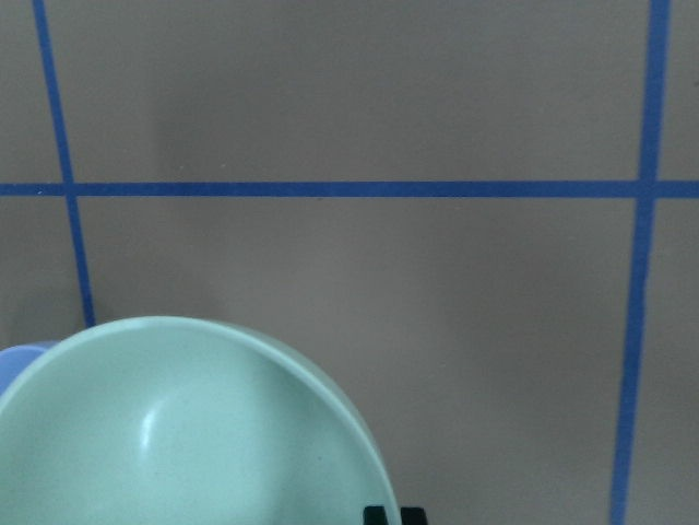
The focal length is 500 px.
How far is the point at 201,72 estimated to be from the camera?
1.103 feet

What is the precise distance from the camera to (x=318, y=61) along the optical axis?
0.316 meters

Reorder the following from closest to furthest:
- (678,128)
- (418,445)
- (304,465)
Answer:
(304,465) → (678,128) → (418,445)

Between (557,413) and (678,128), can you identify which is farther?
(557,413)

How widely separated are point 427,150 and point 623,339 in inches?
6.50

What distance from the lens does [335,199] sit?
33.2 cm

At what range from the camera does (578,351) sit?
313mm

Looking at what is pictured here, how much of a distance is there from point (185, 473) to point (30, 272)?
0.306m

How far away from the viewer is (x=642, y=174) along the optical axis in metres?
0.283

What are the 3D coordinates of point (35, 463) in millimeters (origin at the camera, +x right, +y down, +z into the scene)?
(-109, 70, 173)

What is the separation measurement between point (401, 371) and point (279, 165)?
0.532 ft

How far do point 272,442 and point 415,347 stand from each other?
0.558 ft

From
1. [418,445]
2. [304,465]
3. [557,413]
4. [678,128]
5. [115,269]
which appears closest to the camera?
[304,465]

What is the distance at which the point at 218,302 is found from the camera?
1.217ft

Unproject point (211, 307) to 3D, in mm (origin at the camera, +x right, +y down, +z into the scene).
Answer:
(-103, 35, 373)

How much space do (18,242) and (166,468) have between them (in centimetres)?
31.0

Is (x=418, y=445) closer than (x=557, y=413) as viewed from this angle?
No

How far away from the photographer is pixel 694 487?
0.312 m

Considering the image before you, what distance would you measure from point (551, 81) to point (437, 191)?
88mm

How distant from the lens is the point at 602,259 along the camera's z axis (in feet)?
0.980

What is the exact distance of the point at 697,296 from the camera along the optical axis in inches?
11.41

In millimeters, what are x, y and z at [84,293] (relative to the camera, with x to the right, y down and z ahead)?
(-210, 26, 400)
